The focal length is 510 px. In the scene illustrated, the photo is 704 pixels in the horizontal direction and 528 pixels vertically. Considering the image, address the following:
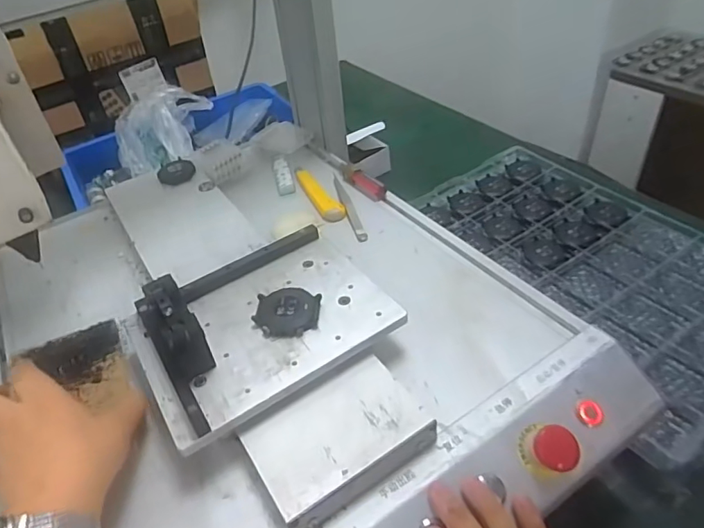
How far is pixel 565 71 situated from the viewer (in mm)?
1308

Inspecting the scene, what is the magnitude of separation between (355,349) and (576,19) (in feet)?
3.896

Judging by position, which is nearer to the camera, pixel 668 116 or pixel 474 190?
pixel 474 190

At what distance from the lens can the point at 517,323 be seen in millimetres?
464

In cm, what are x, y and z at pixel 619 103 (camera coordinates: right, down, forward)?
(62.2, -37.9, 123.6)

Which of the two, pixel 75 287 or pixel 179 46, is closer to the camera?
pixel 75 287

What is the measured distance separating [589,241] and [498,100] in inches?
36.21

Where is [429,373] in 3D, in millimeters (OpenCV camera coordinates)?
(61, 87, 426)

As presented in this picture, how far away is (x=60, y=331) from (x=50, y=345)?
3.4cm

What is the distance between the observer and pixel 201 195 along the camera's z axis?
0.601 metres

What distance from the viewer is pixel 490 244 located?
0.713m

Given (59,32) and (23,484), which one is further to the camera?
(59,32)

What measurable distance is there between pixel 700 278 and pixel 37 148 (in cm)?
69.2

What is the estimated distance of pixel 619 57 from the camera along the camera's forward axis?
1.197m

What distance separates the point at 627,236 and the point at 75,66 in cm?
90.0

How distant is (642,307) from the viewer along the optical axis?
2.007 ft

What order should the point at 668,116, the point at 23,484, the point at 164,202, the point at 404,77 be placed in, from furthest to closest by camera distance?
the point at 404,77, the point at 668,116, the point at 164,202, the point at 23,484

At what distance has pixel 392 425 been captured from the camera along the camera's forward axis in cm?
37.0

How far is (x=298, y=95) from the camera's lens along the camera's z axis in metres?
0.702

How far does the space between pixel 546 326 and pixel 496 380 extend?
7.2 cm

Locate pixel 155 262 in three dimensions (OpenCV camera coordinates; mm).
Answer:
(-207, -2, 521)

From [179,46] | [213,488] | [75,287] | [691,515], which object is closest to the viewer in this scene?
[213,488]

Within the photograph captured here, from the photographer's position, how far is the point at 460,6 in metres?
1.432
